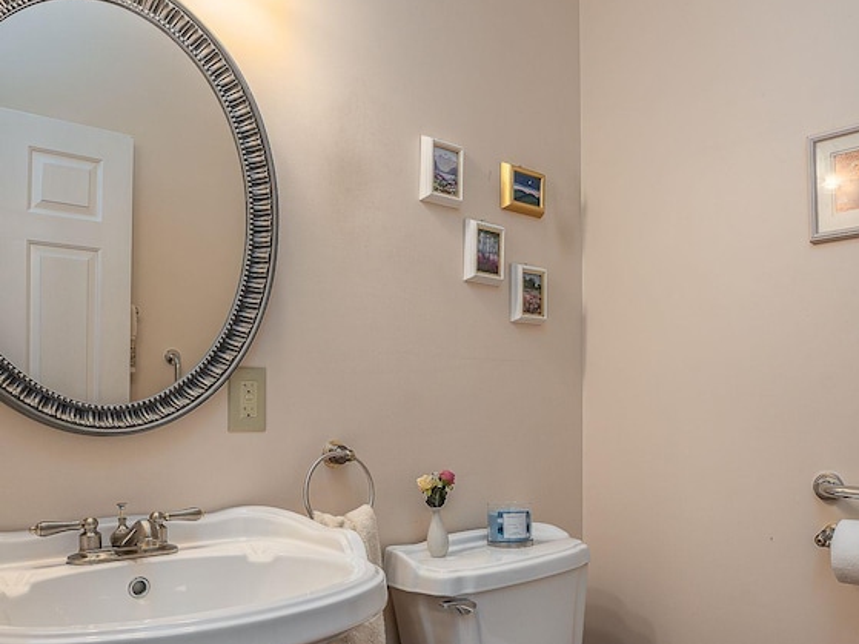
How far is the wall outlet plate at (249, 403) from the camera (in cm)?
141.8
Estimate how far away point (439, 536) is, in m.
1.588
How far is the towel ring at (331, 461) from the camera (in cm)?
153.1
